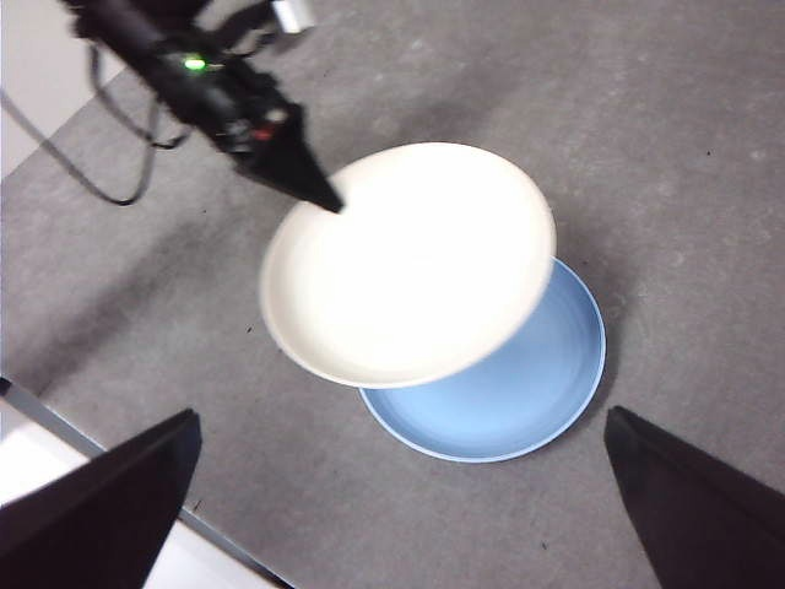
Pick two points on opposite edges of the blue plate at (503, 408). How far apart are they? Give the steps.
Actual span ≈ 17.4 cm
Edges: (409, 445), (602, 318)
Apparent span = √((602 - 409)² + (445 - 318)²) = 231 px
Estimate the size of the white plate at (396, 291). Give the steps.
Actual span ≈ 20.1 cm
Edges: (271, 334), (543, 198)
Apparent span = √((543 - 271)² + (334 - 198)²) = 304 px
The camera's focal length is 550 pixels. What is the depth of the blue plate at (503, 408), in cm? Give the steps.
Depth = focal length × actual span / apparent span = 550 × 17.4 / 231 = 41.4 cm
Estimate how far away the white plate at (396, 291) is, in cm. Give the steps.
Depth = focal length × actual span / apparent span = 550 × 20.1 / 304 = 36.4 cm
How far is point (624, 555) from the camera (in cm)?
36.2
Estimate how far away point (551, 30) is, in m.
0.66
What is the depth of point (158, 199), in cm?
65.0
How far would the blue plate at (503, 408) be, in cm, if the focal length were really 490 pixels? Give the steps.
Depth = focal length × actual span / apparent span = 490 × 17.4 / 231 = 36.9 cm
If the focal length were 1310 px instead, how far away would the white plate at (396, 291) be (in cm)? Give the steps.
Depth = focal length × actual span / apparent span = 1310 × 20.1 / 304 = 86.6 cm
